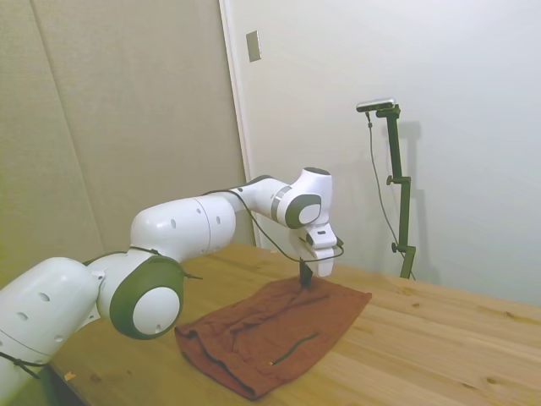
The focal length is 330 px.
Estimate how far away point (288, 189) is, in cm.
75.9
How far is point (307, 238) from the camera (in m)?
0.822
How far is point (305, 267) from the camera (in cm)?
90.4
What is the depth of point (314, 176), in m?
0.777
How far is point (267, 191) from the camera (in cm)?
78.1
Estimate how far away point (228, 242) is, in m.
0.613
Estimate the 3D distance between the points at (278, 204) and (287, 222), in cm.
4.5
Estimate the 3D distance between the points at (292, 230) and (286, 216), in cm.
22.9
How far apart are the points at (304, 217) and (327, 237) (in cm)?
10.1
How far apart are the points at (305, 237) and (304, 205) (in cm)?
12.4
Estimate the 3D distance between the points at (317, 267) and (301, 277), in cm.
14.2
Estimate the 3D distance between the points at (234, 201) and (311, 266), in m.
0.269
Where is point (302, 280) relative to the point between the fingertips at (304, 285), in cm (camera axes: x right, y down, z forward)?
-0.8, -1.7, -1.2
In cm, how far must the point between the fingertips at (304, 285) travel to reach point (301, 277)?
2.7
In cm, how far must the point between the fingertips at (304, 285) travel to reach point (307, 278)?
3.6
